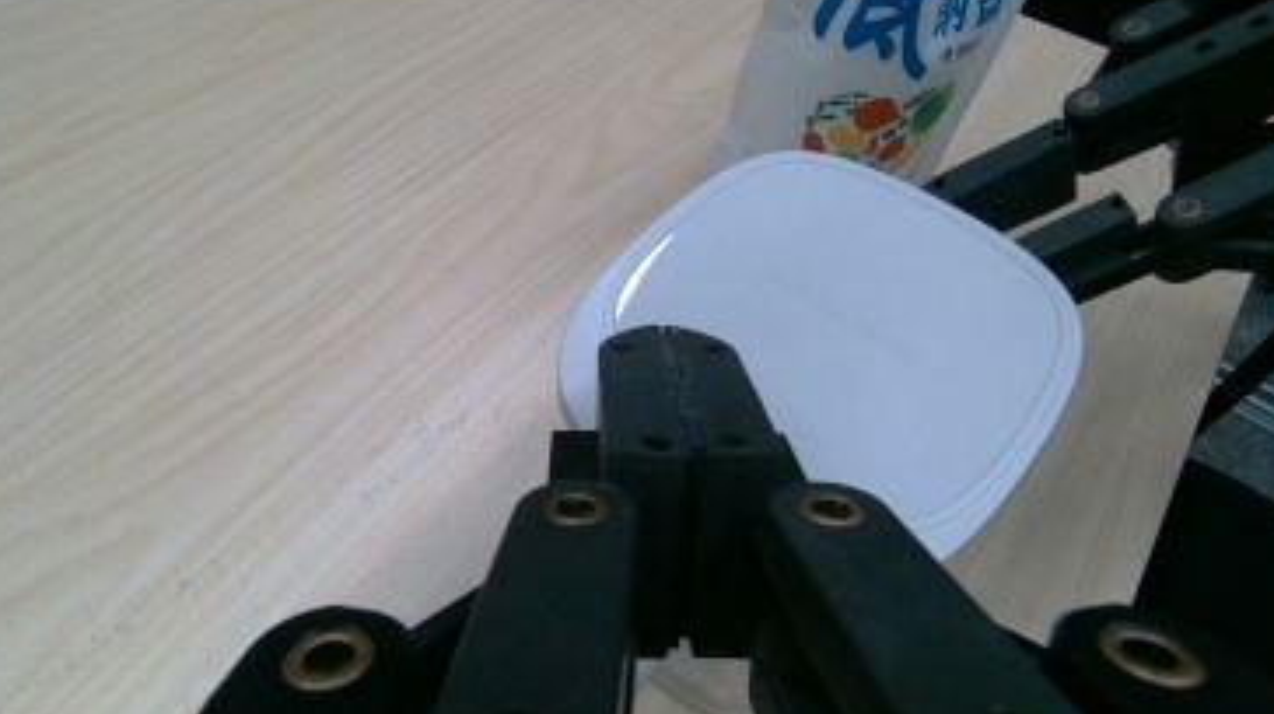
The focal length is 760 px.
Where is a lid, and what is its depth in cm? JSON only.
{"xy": [894, 316], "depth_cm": 12.6}
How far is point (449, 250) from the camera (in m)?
0.29
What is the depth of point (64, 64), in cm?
34.7
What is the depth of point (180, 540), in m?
0.22
